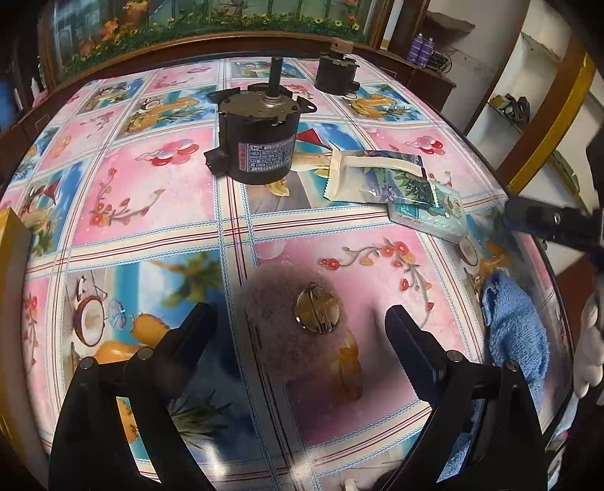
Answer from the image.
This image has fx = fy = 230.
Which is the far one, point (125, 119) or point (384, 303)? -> point (125, 119)
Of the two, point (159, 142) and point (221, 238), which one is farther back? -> point (159, 142)
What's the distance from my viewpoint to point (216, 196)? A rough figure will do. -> roughly 16 cm
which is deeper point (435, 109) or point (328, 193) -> point (435, 109)
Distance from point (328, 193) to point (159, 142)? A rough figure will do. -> roughly 17 cm
